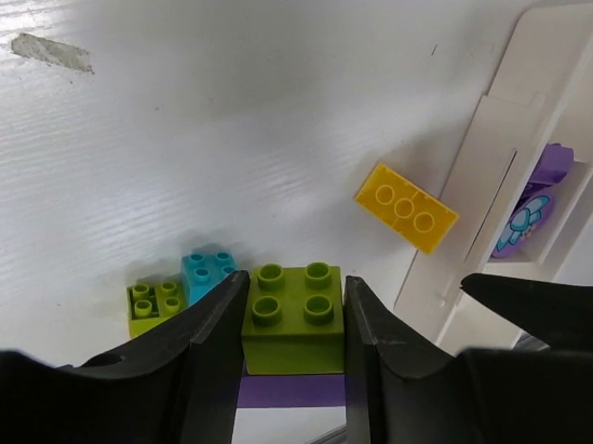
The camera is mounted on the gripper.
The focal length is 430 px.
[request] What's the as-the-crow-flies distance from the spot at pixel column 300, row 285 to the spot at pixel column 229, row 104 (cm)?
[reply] 12.5
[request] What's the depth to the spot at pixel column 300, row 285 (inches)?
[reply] 5.6
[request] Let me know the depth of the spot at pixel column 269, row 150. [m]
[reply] 0.249
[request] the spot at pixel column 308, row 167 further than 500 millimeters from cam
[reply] no
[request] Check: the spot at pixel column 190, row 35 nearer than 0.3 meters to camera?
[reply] yes
